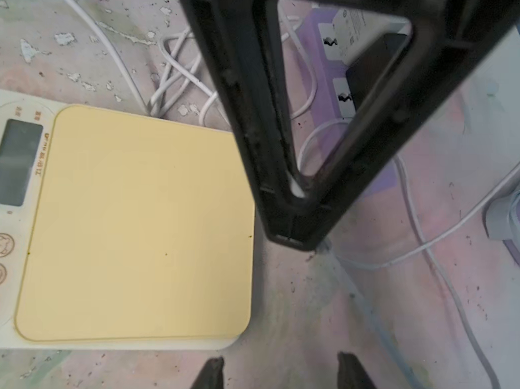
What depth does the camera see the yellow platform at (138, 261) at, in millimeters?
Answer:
around 201mm
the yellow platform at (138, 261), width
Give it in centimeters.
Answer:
around 12.8cm
